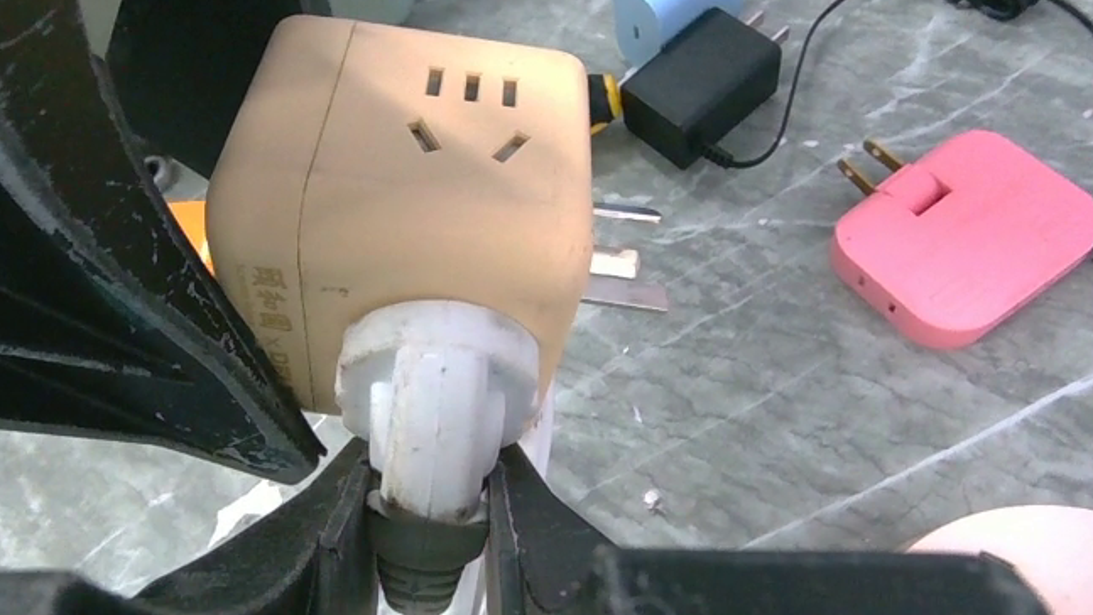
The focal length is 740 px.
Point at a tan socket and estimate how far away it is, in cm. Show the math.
Pixel: (399, 193)
Edge pixels: (207, 199), (592, 251)
Size in the image = √((592 − 207)² + (251 − 199)²) = 388 px
Actual size ≈ 5.7 cm
Distance from the camera = focal length × actual size / size in the image = 740 × 5.7 / 388 = 10.9 cm
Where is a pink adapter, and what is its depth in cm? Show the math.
Pixel: (975, 227)
Edge pixels: (865, 148), (1033, 297)
Size in the image = √((1033 − 865)² + (297 − 148)²) = 225 px
Actual size ≈ 7.4 cm
Distance from the camera = focal length × actual size / size in the image = 740 × 7.4 / 225 = 24.3 cm
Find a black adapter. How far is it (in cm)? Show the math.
Pixel: (706, 80)
Edge pixels: (672, 40), (742, 118)
Size in the image = √((742 − 672)² + (118 − 40)²) = 105 px
Actual size ≈ 3.9 cm
Distance from the camera = focal length × actual size / size in the image = 740 × 3.9 / 105 = 27.5 cm
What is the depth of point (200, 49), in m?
0.15
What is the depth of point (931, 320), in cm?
22.3
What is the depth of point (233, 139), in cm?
11.1
